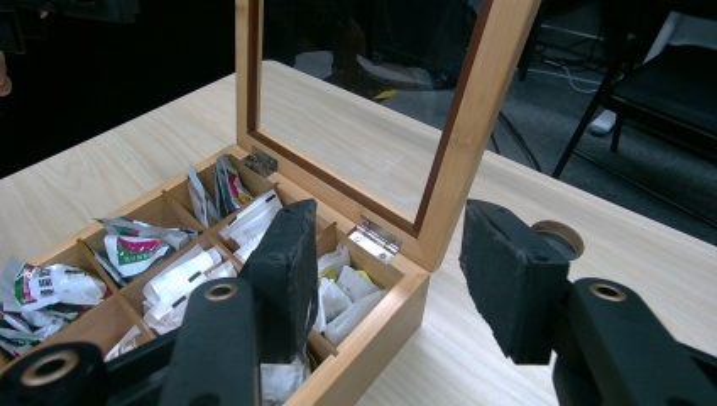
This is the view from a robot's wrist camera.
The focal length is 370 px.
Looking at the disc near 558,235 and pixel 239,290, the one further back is the disc near 558,235.
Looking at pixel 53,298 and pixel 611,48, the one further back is pixel 611,48.
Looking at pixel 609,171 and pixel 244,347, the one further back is pixel 609,171.
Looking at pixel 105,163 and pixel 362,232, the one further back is pixel 105,163.
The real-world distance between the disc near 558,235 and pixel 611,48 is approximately 193.3 cm.
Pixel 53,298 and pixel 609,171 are 158.2 cm apart.
